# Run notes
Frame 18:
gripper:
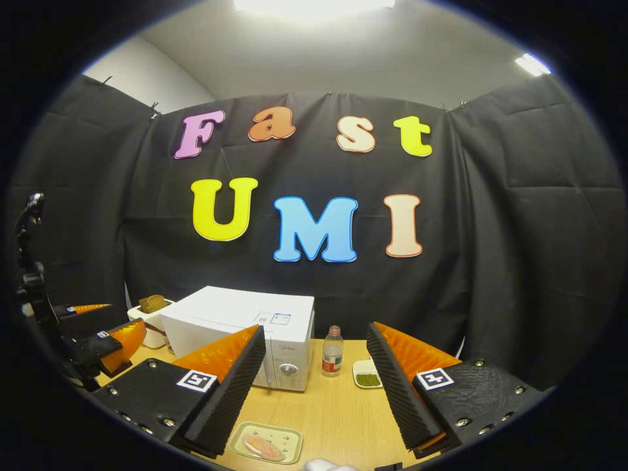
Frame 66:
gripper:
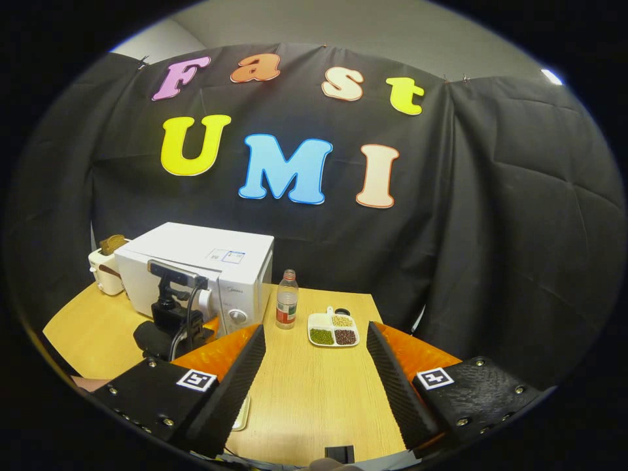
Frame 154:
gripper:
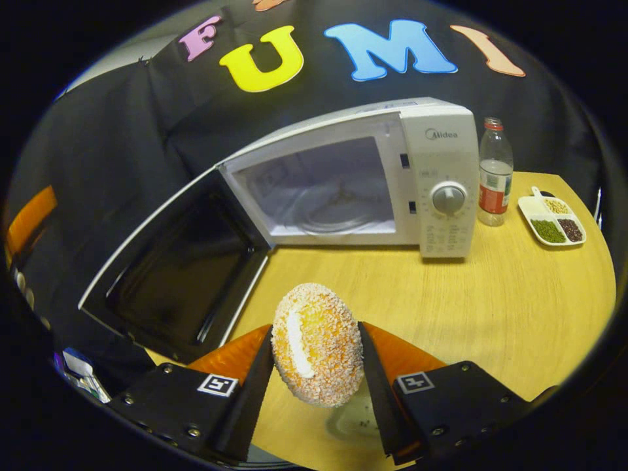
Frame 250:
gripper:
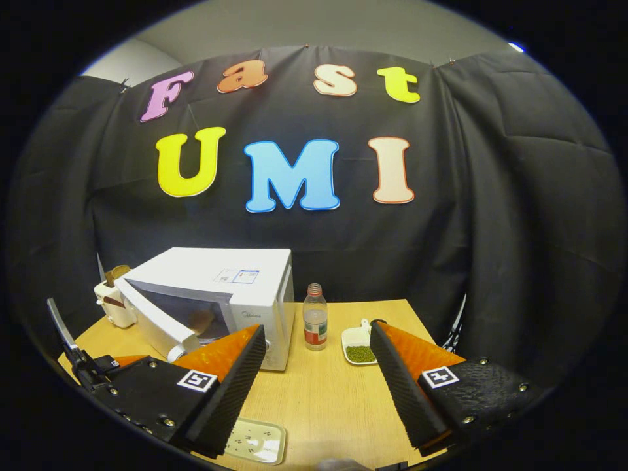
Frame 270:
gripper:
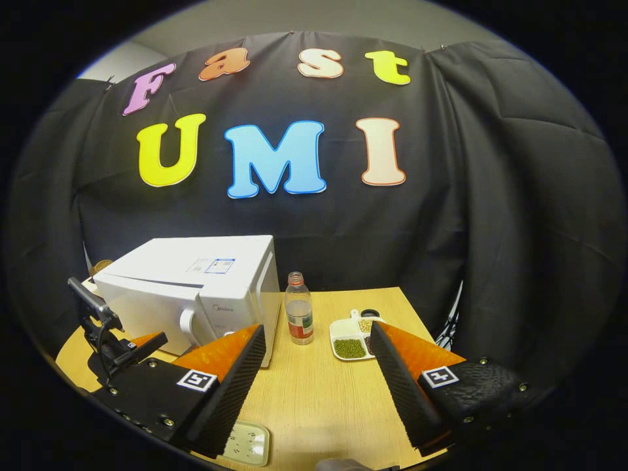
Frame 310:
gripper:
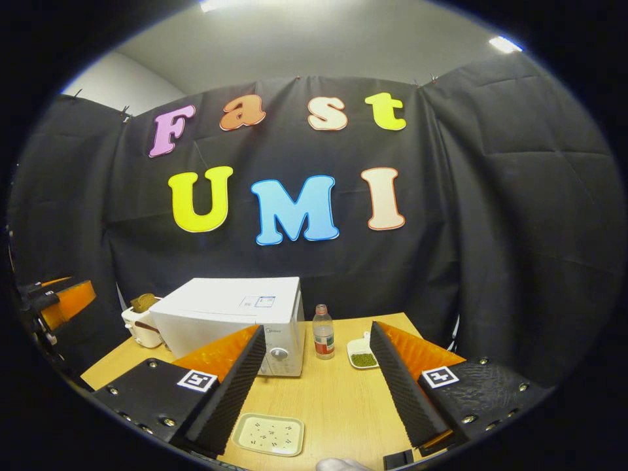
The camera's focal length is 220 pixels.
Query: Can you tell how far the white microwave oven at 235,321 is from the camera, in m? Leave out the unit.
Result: 0.390
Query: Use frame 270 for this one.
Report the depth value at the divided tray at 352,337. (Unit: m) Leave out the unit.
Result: 0.437
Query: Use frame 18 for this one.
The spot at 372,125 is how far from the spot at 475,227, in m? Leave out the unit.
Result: 0.709
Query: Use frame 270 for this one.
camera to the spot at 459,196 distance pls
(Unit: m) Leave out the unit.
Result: 0.622
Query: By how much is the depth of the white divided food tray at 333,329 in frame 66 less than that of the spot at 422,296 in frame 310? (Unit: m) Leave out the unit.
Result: 0.248
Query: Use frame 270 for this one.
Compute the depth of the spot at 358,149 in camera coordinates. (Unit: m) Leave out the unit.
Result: 0.651
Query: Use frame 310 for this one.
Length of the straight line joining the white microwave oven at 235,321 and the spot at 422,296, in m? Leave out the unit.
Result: 0.773
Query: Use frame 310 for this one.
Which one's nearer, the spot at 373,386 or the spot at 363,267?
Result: spot at 373,386
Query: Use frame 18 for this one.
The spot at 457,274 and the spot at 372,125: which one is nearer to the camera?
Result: spot at 457,274
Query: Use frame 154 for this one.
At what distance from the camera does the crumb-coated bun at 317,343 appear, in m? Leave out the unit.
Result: 0.108
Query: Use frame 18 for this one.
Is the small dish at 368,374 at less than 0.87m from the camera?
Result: Yes.
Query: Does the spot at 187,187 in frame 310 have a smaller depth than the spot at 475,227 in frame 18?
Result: No.
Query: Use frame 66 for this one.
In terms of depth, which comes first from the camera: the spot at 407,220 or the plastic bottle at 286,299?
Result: plastic bottle at 286,299
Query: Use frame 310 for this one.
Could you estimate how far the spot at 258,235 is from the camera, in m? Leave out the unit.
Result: 0.831
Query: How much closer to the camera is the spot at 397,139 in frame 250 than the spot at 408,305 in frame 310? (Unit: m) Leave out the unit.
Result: 0.139
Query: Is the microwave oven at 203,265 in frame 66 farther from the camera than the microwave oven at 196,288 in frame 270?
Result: Yes.
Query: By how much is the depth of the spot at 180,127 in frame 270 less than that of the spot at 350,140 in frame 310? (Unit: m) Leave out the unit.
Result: 0.252
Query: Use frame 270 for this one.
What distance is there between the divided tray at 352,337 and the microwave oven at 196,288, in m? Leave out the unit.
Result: 0.365
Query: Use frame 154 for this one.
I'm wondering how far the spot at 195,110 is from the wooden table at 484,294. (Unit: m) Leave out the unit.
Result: 1.018
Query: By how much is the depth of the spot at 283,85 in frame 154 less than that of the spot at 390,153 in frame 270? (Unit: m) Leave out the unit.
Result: 0.135
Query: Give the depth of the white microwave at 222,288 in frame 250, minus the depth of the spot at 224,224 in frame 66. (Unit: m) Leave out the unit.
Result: -0.444
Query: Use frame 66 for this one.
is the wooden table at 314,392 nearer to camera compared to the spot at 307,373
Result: Yes.
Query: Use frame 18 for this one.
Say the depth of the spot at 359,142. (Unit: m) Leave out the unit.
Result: 0.860
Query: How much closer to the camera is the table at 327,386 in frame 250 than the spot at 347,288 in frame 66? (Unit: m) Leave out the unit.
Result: 0.553
